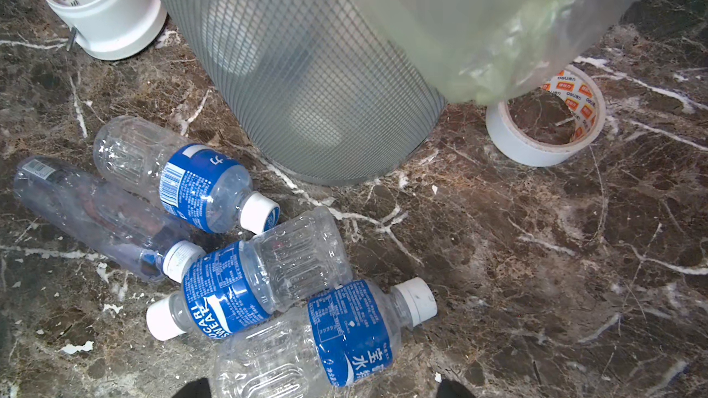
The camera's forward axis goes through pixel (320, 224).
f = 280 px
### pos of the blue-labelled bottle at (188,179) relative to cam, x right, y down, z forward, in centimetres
[-10.3, -4.3, 21.6]

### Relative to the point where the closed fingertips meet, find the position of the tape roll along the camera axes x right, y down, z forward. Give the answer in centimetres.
[24.1, -18.7, 17.0]

